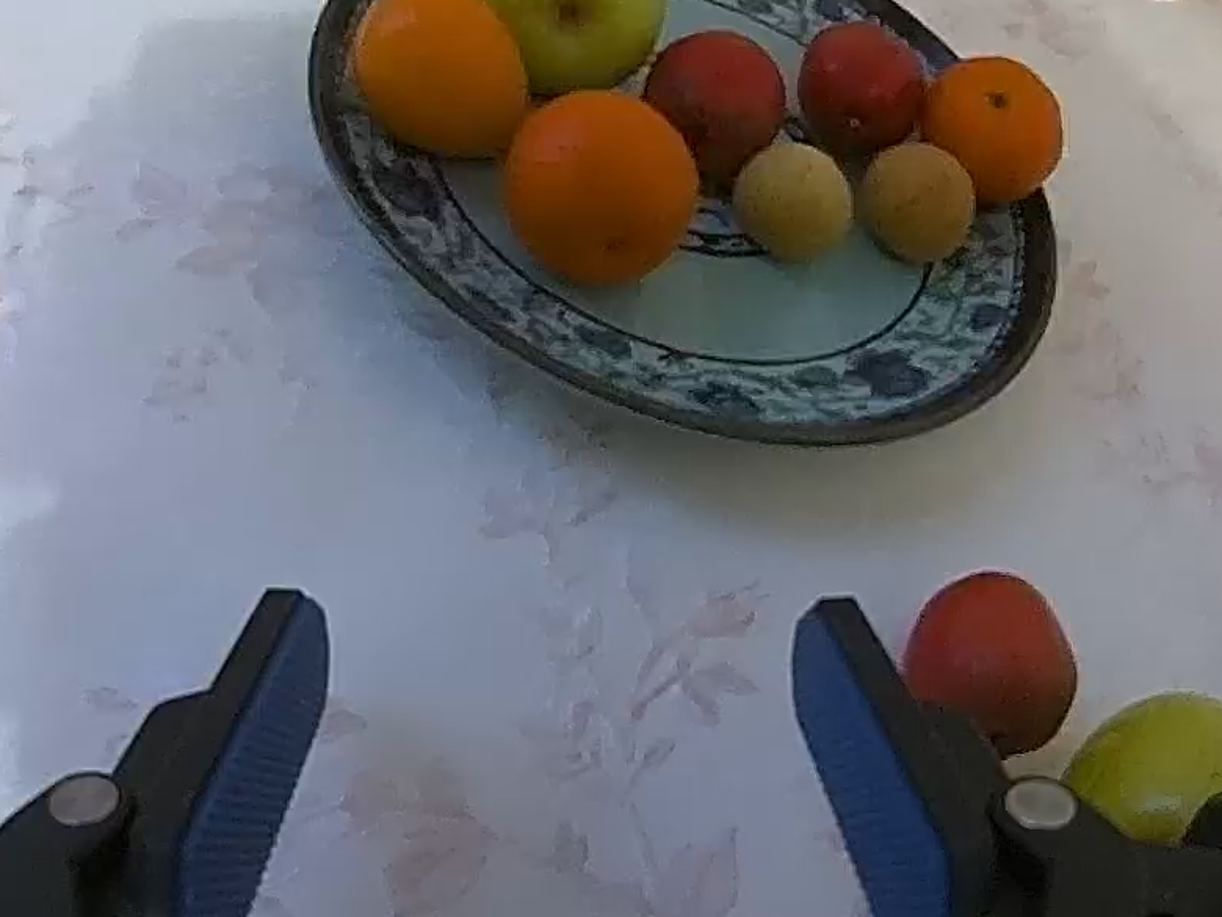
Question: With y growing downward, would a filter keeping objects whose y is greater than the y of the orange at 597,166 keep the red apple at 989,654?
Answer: yes

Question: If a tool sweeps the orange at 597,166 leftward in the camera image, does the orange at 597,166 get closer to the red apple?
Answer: no

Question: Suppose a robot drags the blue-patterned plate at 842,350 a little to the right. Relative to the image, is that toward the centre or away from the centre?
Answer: away from the centre

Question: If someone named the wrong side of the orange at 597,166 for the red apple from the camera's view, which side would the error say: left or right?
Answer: left

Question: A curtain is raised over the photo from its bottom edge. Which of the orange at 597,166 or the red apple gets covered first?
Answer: the red apple

